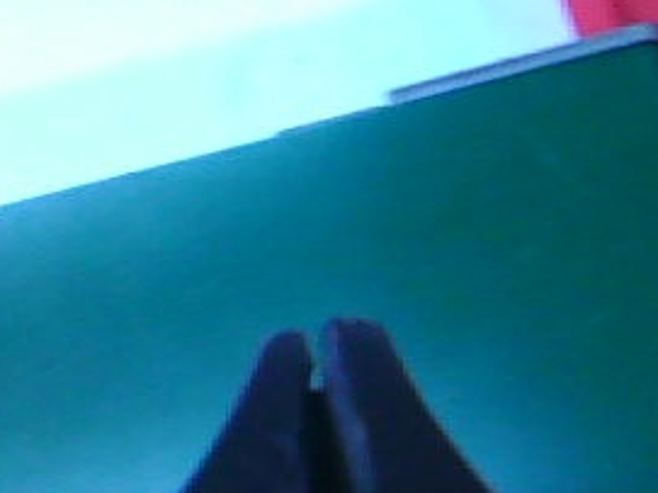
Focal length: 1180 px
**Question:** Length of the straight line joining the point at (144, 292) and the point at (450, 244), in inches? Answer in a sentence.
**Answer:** Taking depth into account, the point at (144, 292) and the point at (450, 244) are 3.1 in apart.

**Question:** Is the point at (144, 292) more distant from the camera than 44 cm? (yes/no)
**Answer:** No.

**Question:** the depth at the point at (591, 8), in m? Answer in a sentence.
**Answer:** The z-distance from the camera to the point at (591, 8) is 0.360 m.

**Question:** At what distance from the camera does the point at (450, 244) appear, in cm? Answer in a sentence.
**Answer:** The distance between the lens and the point at (450, 244) is 29.8 cm.

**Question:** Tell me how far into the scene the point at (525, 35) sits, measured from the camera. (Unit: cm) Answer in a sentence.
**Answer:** In camera coordinates, the point at (525, 35) has a depth of 38.9 cm.

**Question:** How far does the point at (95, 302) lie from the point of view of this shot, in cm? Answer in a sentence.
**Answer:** The camera is separated from the point at (95, 302) by 30.9 cm.

